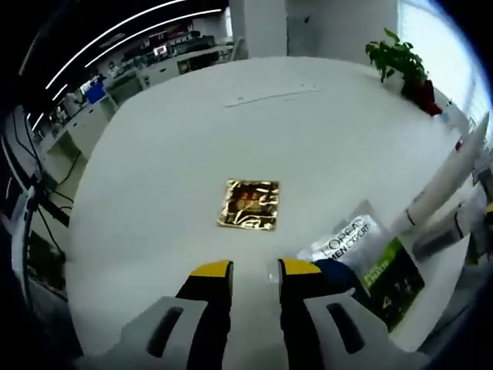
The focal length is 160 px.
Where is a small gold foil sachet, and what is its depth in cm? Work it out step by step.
Position in the image: (250, 203)
Edge pixels: (223, 202), (276, 206)
Apparent size = √((276 - 223)² + (206 - 202)²) = 53 px
True size ≈ 6.1 cm
Distance = focal length × true size / apparent size = 160 × 6.1 / 53 = 18.4 cm
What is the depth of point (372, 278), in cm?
11.0
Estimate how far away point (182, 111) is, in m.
0.36
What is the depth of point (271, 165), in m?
0.22
